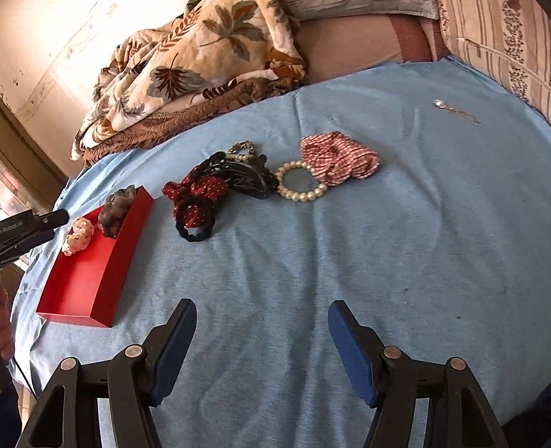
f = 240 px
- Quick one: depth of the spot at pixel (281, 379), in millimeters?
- About 150 millimeters from the camera.
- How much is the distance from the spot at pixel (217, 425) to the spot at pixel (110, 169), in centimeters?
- 69.8 centimeters
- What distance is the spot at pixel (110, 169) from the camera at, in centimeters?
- Maybe 57.4 centimeters.
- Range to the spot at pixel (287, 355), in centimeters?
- Somewhere near 16.2 centimeters.
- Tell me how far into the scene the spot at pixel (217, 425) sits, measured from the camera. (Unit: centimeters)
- Maybe 13.4 centimeters.
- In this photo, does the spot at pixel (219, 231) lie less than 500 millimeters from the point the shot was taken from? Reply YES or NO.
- YES
